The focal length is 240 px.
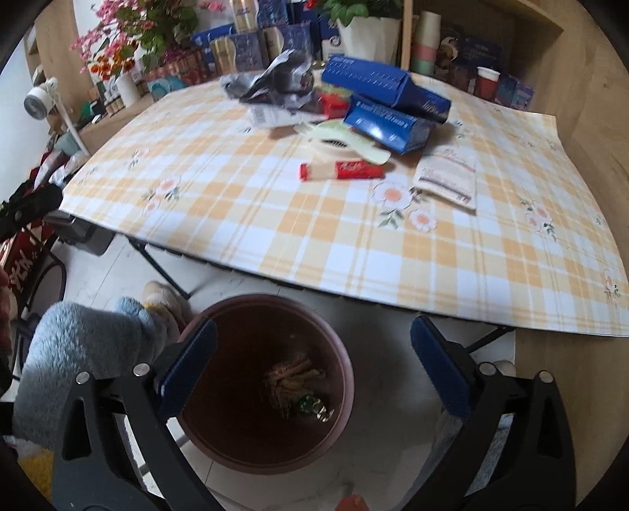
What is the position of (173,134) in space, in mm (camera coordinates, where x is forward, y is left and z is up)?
(355, 263, 219)

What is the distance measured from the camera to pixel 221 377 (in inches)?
15.25

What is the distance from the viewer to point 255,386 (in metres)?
0.448

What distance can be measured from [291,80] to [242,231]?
9.06 inches

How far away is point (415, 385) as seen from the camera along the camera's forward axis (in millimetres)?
532

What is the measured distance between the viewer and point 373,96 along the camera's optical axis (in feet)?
0.688

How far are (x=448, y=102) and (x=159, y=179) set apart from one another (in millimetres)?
418

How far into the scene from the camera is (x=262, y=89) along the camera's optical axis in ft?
0.889

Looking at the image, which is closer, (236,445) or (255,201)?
(255,201)

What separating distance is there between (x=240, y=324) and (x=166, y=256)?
63.7cm

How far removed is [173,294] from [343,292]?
72.9cm

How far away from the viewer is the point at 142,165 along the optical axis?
1.006ft

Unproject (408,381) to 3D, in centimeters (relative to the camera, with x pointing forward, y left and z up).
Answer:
(54.1, -24.7, -34.3)

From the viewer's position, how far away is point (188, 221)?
221 millimetres

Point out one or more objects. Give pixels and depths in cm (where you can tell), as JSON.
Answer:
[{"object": "brown bin", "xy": [220, 452]}, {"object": "small green-gold wrapper", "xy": [315, 407], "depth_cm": 41.6}]

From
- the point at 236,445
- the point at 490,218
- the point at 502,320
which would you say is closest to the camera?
the point at 502,320

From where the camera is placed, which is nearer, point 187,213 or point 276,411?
point 187,213

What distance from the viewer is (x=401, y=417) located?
48.9 centimetres
